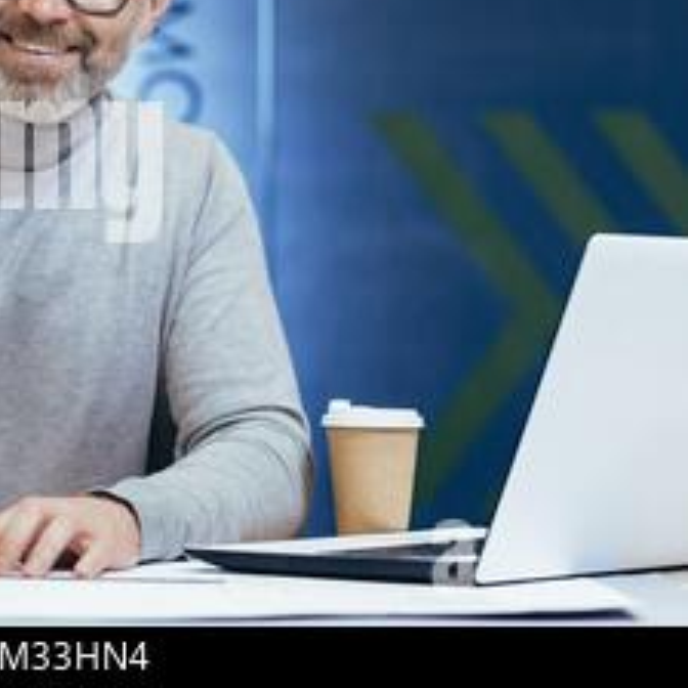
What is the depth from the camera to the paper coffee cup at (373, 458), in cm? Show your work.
Opposite edges: (371, 405), (371, 533)
Real size parallel to the image plane ~ 8.8 cm
Apparent size = 533 - 405 = 128 px
Focal length ~ 3360 px
Distance from the camera = focal length * real size / apparent size = 3360 * 8.8 / 128 = 231.0 cm
